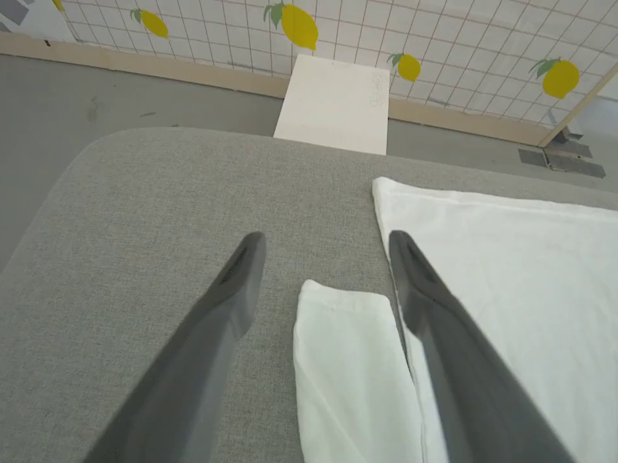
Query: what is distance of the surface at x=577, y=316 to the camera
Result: 24.3cm
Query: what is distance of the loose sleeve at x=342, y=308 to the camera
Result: 22.9cm
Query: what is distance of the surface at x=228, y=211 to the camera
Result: 27.3cm
